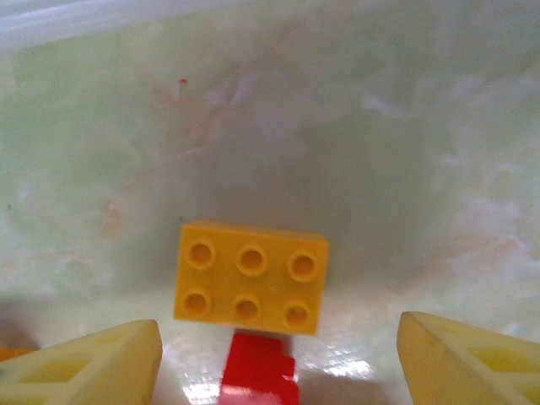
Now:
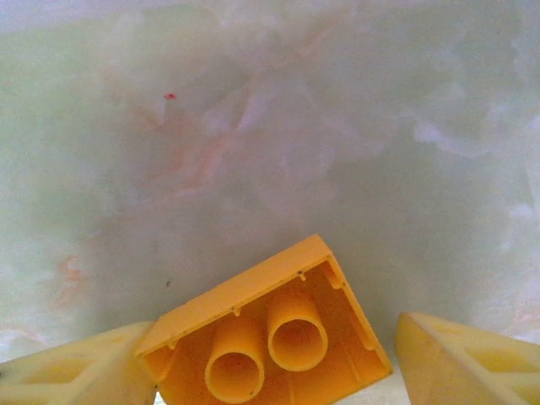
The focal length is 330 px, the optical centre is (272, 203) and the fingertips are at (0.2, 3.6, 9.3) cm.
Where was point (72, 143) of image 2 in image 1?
[112, 117]
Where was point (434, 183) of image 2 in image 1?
[379, 140]
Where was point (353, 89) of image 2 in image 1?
[315, 72]
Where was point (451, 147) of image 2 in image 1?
[390, 112]
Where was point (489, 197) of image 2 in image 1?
[422, 149]
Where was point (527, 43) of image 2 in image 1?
[444, 34]
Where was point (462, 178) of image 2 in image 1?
[400, 135]
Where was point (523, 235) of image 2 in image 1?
[450, 178]
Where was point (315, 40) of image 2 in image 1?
[286, 38]
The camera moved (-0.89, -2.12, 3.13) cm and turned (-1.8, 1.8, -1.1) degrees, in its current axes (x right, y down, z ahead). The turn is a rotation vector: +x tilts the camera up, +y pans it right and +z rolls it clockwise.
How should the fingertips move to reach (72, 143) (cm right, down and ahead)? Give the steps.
Same point in image 1: (112, 117)
Lens distortion: small
Corrected for the turn = (112, 117) rotated by (1.8, -1.8, 1.1) degrees = (99, 101)
Parallax in y = 101 - 143 = -42 px
Pixels from centre = 101 - 203 = -102 px
Depth = (focal length × move down - pixels from centre × move ahead) / parallax = (330 × (-2.12) - (-102) × 3.13) / (-42) = (-699.6 - (-319.26)) / (-42) = -380.34 / (-42) = 9.1 cm
Right of the camera = (x - centre x) × depth / focal length = (72 - 272) × 9.1 / 330 = -5.5 cm
Down from the camera = (y - centre y) × depth / focal length = (143 - 203) × 9.1 / 330 = -1.7 cm
Offset = (right, down, depth) - fingertips = (-5.5, -1.7, 9.1) - (0.2, 3.6, 9.3) = (-5.7, -5.3, -0.2) cm
Is that point where the fingertips would close? no
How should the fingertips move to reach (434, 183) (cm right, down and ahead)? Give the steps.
Same point in image 1: (379, 140)
Lens distortion: small
Corrected for the turn = (379, 140) rotated by (1.8, -1.8, 1.1) degrees = (370, 132)
Parallax in x = 370 - 434 = -64 px
Pixels from centre = 370 - 272 = 98 px
Depth = (focal length × move right - pixels from centre × move ahead) / parallax = (330 × (-0.89) - 98 × 3.13) / (-64) = (-293.7 - 306.74) / (-64) = -600.44 / (-64) = 9.4 cm
Right of the camera = (x - centre x) × depth / focal length = (434 - 272) × 9.4 / 330 = 4.6 cm
Down from the camera = (y - centre y) × depth / focal length = (183 - 203) × 9.4 / 330 = -0.6 cm
Offset = (right, down, depth) - fingertips = (4.6, -0.6, 9.4) - (0.2, 3.6, 9.3) = (4.4, -4.2, 0.1) cm
Is that point where the fingertips would close? no
